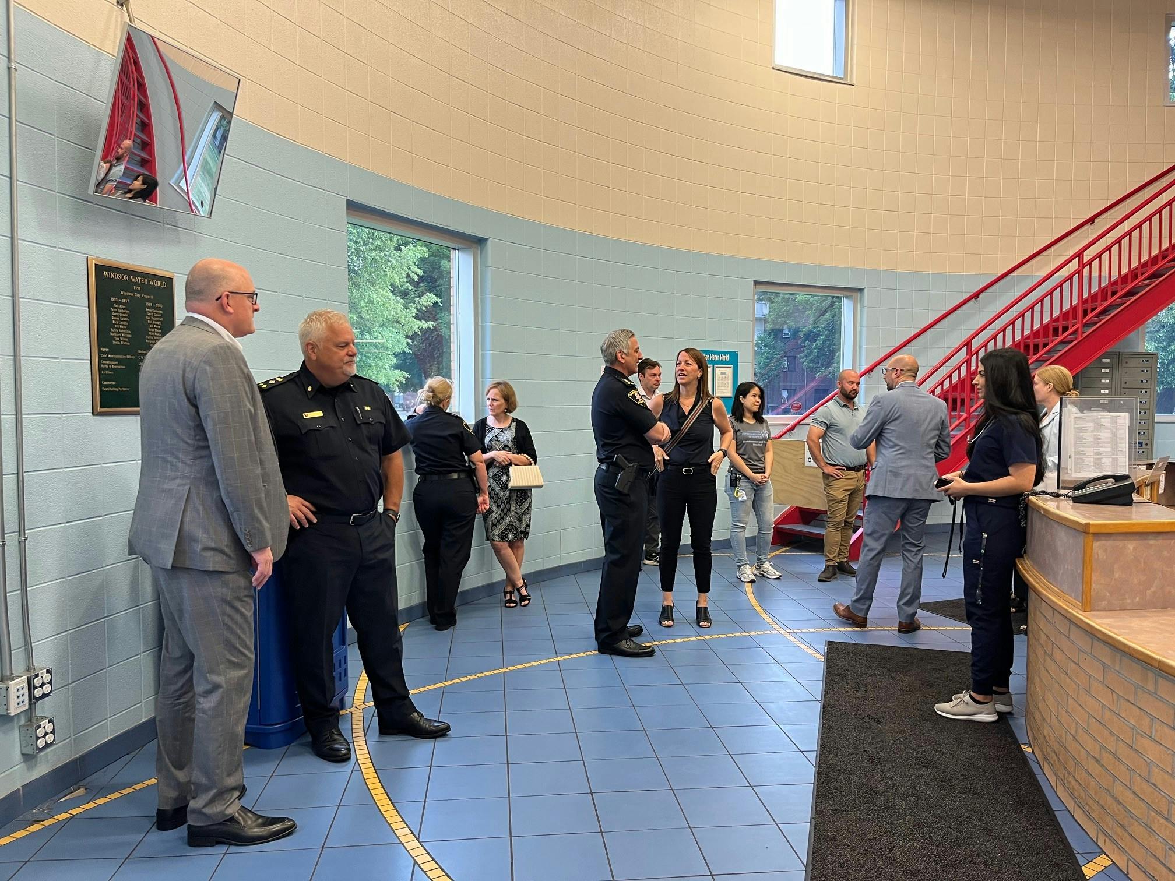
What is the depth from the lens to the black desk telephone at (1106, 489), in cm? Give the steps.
Opposite edges: (1071, 489), (1135, 489)
Actual size parallel to the image plane ≈ 27.0 cm
Apparent size = 1135 − 1071 = 64 px
Focal length ≈ 830 px
Depth = focal length × actual size ÷ apparent size = 830 × 27.0 ÷ 64 = 350.2 cm
